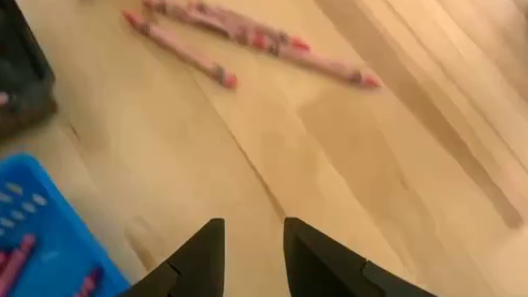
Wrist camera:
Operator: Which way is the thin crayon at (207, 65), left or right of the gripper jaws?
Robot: Left
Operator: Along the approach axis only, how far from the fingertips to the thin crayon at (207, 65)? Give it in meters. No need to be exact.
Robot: 0.15 meters
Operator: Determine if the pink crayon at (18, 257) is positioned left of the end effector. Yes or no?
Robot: Yes
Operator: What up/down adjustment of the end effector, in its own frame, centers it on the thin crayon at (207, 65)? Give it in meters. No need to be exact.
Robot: Up 0.04 meters
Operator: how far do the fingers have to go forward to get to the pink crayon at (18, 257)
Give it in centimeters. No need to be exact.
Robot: 7 centimeters
